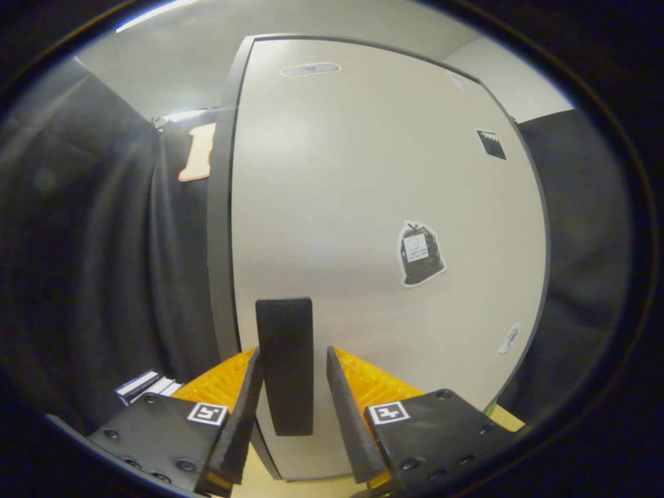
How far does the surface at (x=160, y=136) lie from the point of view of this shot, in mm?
649 millimetres
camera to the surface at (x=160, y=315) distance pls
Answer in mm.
559 millimetres
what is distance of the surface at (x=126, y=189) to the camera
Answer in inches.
19.7 inches
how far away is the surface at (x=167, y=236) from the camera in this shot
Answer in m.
0.597 metres
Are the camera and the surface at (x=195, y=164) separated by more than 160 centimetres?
No
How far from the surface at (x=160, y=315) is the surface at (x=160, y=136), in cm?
84.9 centimetres
